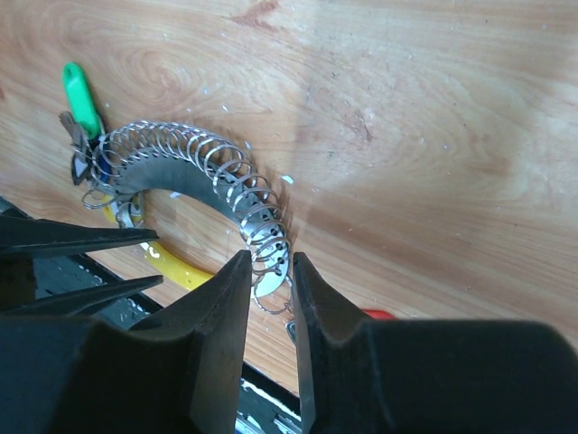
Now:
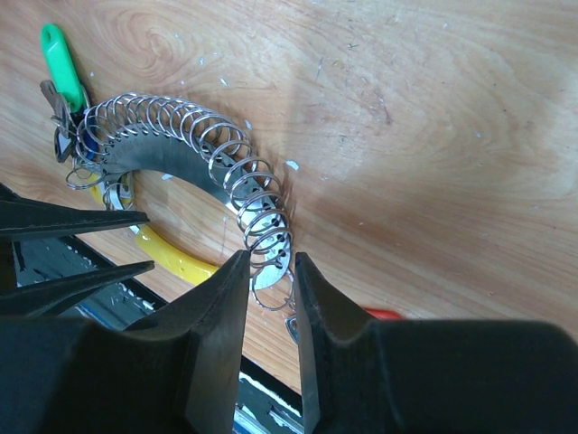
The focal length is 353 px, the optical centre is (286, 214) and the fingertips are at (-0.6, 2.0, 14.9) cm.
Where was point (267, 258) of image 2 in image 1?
[267, 265]
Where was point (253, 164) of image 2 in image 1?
[253, 180]
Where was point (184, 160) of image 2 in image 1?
[191, 179]
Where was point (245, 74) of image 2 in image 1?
[244, 101]
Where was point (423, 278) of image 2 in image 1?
[407, 277]
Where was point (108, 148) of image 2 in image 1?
[121, 171]
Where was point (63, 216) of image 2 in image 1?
[82, 233]
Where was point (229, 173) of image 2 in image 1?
[232, 188]
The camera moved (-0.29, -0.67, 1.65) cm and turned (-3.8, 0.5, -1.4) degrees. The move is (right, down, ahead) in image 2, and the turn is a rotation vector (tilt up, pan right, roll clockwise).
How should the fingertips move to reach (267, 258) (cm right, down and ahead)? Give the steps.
Same point in image 1: (267, 265)
Lens distortion: small
Corrected for the turn = (267, 265) rotated by (3.8, -0.5, 1.4) degrees = (263, 241)
Shift in y = 241 - 258 = -17 px
Pixels from centre = 241 - 214 = 27 px
Depth = (focal length * move down - pixels from centre * move ahead) / shift = (353 * (-0.67) - 27 * 1.65) / (-17) = (-236.51 - 44.55) / (-17) = -281.06 / (-17) = 16.5 cm
Right of the camera = (x - centre x) * depth / focal length = (267 - 286) * 16.5 / 353 = -0.9 cm
Down from the camera = (y - centre y) * depth / focal length = (258 - 214) * 16.5 / 353 = 2.1 cm
Offset = (right, down, depth) - fingertips = (-0.9, 2.1, 16.5) - (-0.6, 2.0, 14.9) = (-0.3, 0.1, 1.6) cm
Would the fingertips close on that exact spot? maybe
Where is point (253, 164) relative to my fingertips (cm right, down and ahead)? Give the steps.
Same point in image 1: (253, 180)
Lens distortion: small, but the parallax is too slight for a reliable depth
Depth by eye ~ 15.7 cm
Right of the camera = (x - centre x) * depth / focal length = (253 - 286) * 15.7 / 353 = -1.5 cm
Down from the camera = (y - centre y) * depth / focal length = (164 - 214) * 15.7 / 353 = -2.2 cm
Offset = (right, down, depth) - fingertips = (-1.5, -2.2, 15.7) - (-0.6, 2.0, 14.9) = (-0.9, -4.2, 0.8) cm
Would the fingertips close on that exact spot? no
